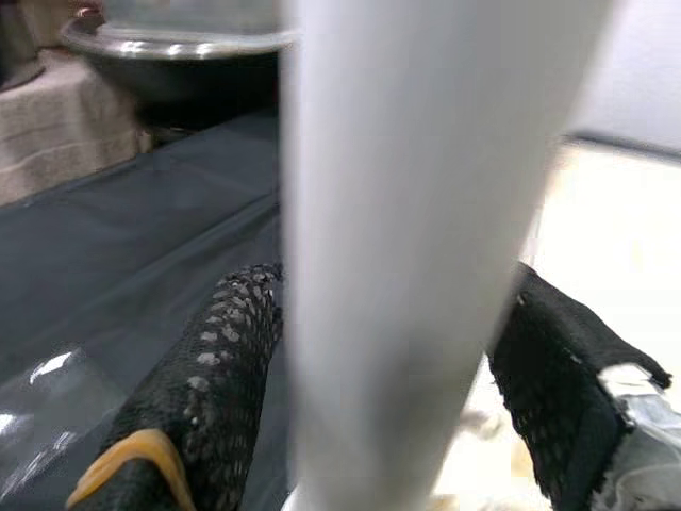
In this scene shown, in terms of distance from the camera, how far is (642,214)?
1.317 ft

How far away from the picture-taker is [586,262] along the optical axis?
0.325 meters

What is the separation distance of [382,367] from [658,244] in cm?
39.5

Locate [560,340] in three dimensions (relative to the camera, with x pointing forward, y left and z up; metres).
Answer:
(0.065, -0.033, -0.014)

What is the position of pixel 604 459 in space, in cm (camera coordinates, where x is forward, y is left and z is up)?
(5.6, -3.5, -2.8)

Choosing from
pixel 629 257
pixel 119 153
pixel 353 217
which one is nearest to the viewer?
pixel 353 217

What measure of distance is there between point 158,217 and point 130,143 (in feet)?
1.854

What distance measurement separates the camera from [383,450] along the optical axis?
0.077 metres

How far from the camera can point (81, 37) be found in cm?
61.9

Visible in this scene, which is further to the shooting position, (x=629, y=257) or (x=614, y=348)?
(x=629, y=257)

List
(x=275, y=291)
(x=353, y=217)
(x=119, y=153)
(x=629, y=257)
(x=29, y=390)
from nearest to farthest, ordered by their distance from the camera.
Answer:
1. (x=353, y=217)
2. (x=275, y=291)
3. (x=29, y=390)
4. (x=629, y=257)
5. (x=119, y=153)

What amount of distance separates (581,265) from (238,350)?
31.9cm

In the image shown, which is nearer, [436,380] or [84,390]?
[436,380]

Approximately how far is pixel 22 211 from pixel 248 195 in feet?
0.635

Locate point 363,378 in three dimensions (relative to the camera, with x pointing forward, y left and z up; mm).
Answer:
(66, -4, -20)

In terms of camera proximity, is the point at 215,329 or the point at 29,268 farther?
the point at 29,268

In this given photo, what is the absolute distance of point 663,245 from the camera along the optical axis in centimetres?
36.0

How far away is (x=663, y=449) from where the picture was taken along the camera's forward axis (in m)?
0.052

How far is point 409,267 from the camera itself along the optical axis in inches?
2.23

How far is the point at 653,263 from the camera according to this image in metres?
0.335

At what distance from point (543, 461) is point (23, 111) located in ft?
2.806

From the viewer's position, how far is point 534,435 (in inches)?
2.70

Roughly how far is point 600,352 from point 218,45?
0.617 m
